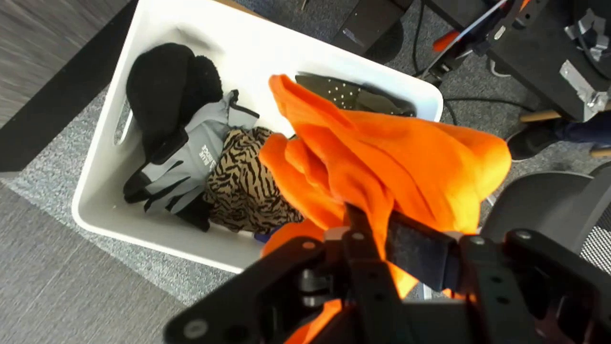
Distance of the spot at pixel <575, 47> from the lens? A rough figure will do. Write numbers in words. nineteen inches
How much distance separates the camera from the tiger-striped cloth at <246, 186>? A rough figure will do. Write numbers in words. twenty inches
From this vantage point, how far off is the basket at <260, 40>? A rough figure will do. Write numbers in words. eighteen inches
